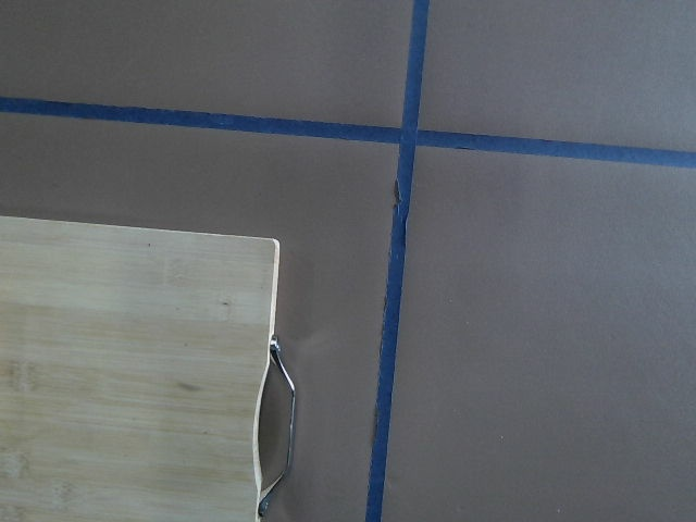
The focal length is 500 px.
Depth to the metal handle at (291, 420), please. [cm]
roughly 33.5 centimetres
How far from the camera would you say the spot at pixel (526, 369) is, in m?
roughly 0.332 metres
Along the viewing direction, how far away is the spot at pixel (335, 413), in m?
roughly 0.335 metres
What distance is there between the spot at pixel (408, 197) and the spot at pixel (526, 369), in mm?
roughly 138 millimetres
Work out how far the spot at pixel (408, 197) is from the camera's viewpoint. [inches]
roughly 13.0 inches
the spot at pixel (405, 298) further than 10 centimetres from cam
yes
